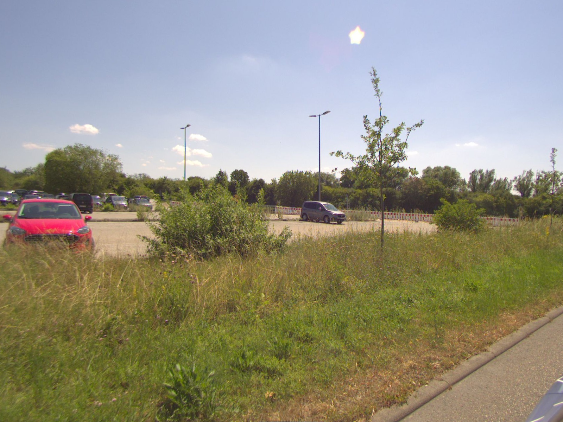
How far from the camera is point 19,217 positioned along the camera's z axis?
843cm

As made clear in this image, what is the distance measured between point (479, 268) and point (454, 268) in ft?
2.48

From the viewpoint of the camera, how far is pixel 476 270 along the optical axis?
7.47 metres

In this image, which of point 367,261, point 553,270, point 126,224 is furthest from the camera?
point 126,224

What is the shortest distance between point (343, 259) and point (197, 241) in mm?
3858

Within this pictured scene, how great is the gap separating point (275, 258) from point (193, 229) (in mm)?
2120

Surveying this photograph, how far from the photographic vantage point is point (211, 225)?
351 inches

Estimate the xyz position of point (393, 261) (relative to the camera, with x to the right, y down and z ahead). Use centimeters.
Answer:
(222, 97, 690)

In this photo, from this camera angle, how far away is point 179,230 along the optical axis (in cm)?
839

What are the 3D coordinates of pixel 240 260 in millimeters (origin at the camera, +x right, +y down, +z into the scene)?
(-866, 1012, 7448)

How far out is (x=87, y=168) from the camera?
5435 cm

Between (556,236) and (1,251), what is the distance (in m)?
16.7

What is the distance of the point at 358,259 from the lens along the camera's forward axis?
21.9 ft

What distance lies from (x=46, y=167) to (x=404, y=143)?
51768 millimetres

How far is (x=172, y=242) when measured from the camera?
8862mm

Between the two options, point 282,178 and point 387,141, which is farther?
point 282,178

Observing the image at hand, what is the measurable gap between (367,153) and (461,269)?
3.87m

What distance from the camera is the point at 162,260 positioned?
26.2 ft

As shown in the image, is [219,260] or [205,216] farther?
[205,216]

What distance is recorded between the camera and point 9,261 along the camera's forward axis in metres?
5.89

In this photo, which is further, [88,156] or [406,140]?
[88,156]

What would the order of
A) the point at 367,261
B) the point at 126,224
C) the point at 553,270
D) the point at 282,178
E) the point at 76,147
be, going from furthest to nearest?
the point at 282,178 > the point at 76,147 > the point at 126,224 > the point at 553,270 > the point at 367,261

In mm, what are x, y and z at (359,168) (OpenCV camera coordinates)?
(1960, -1021, 8770)
